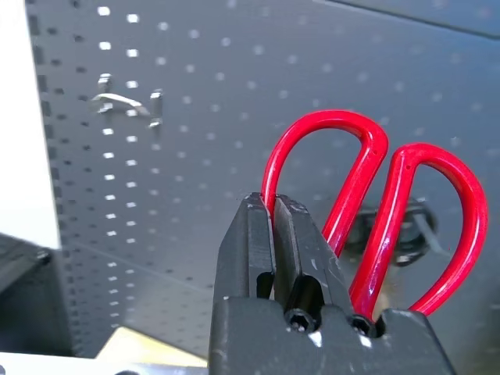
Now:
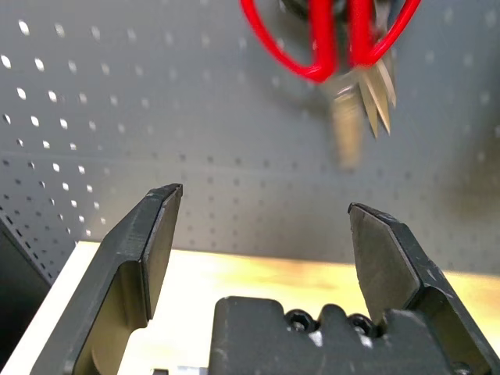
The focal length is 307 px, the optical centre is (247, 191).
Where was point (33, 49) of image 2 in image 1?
[170, 200]
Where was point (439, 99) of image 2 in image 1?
[459, 315]
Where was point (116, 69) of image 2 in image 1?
[222, 226]
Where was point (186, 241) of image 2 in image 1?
hidden
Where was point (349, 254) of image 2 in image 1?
out of view
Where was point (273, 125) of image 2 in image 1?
hidden
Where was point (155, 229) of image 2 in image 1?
on the gripper
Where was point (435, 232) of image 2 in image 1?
out of view
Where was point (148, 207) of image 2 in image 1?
on the gripper
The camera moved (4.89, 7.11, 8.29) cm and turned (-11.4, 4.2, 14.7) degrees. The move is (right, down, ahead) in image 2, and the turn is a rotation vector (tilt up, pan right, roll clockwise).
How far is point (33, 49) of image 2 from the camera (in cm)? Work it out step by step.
Same point in image 1: (170, 200)
Lens distortion: small
With the camera's turn undone = (170, 200) rotated by (11.4, -4.2, -14.7) degrees = (142, 162)
Shift in y = 162 - 49 = 113 px
Pixels from centre = 162 - 191 = -29 px
Depth = (focal length · move down - pixels from centre · move ahead) / shift = (307 · 7.11 - (-29) · 8.29) / 113 = (2182.77 - (-240.41)) / 113 = 2423.18 / 113 = 21.4 cm
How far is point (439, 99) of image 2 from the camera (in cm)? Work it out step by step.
Same point in image 1: (459, 315)
Lens distortion: small
With the camera's turn undone = (459, 315) rotated by (11.4, -4.2, -14.7) degrees = (435, 196)
Shift in y = 196 - 99 = 97 px
Pixels from centre = 196 - 191 = 5 px
Depth = (focal length · move down - pixels from centre · move ahead) / shift = (307 · 7.11 - 5 · 8.29) / 97 = (2182.77 - 41.45) / 97 = 2141.32 / 97 = 22.1 cm
